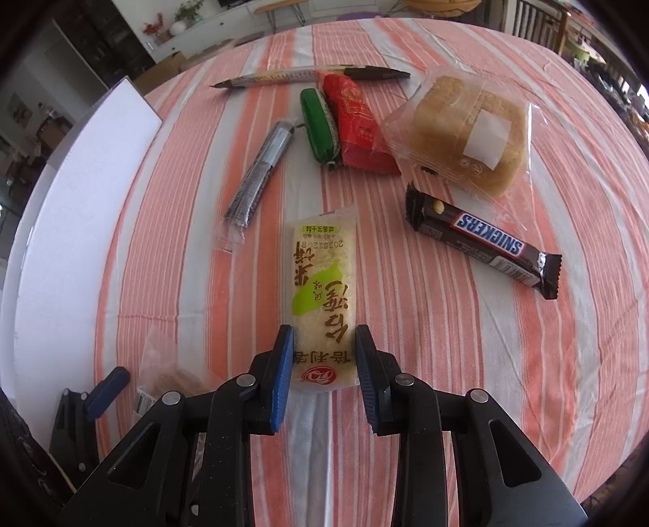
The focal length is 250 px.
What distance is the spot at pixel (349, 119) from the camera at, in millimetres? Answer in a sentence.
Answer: The range from the camera to the spot at pixel (349, 119) is 142 millimetres.
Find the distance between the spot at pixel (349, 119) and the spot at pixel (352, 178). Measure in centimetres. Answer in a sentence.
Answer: The straight-line distance between the spot at pixel (349, 119) and the spot at pixel (352, 178) is 4.1 centimetres.
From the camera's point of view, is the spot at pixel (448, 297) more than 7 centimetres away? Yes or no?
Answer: yes
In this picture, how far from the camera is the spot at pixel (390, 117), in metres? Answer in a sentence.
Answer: The estimated depth of the spot at pixel (390, 117) from the camera is 0.128 metres.
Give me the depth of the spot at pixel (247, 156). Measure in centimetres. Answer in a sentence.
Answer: The spot at pixel (247, 156) lies at roughly 18.6 centimetres from the camera.
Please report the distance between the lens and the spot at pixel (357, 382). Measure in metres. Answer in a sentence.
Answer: The distance between the lens and the spot at pixel (357, 382) is 0.114 metres.
